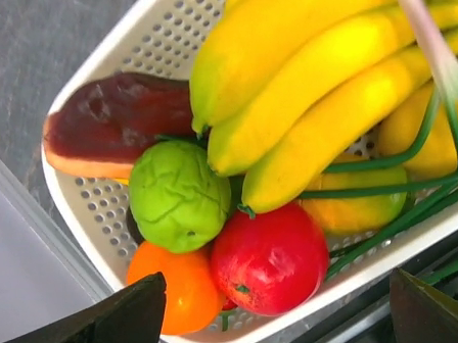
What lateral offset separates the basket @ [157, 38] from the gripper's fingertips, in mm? Left by 89 mm.
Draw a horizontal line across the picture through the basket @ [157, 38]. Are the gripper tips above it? No.
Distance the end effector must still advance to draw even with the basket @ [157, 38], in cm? 21.5 cm.
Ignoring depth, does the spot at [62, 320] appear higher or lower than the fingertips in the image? Lower.
